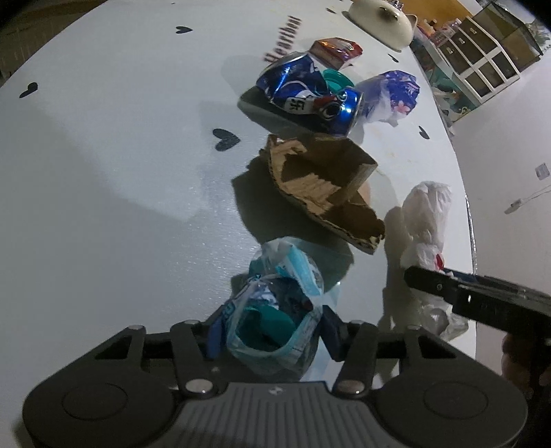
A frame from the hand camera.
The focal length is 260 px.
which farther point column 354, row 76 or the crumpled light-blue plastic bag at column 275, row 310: point column 354, row 76
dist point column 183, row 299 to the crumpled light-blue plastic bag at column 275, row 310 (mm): 72
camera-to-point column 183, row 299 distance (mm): 161
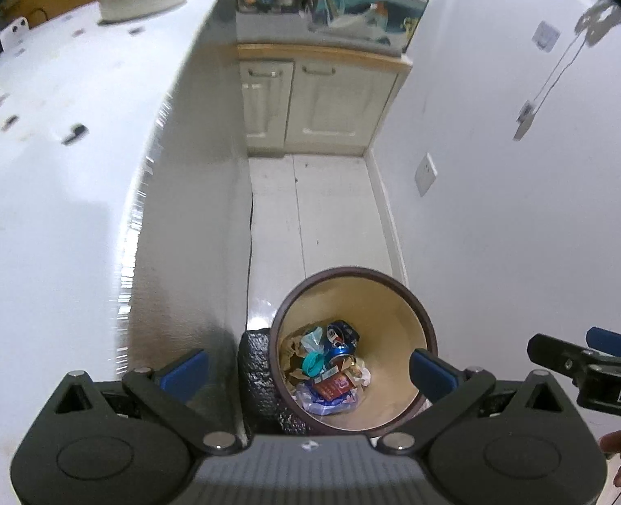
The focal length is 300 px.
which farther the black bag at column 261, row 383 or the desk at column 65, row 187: black bag
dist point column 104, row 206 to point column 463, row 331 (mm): 751
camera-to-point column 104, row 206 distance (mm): 169
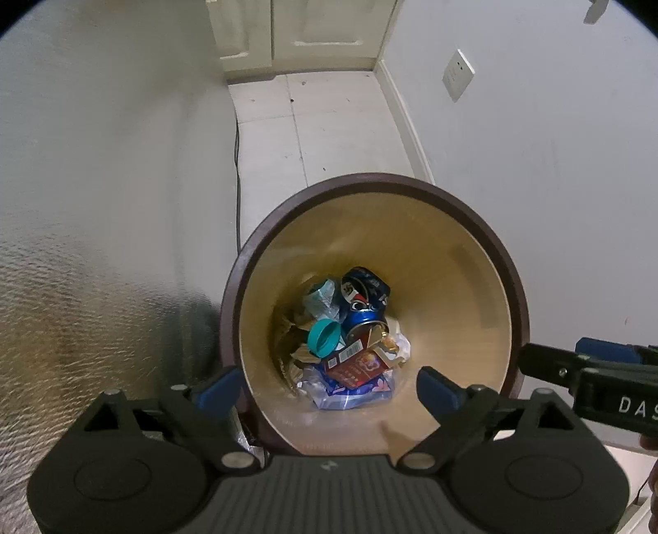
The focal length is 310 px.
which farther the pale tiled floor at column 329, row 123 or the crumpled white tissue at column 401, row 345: pale tiled floor
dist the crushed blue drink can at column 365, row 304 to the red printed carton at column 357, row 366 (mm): 78
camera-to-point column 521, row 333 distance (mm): 221
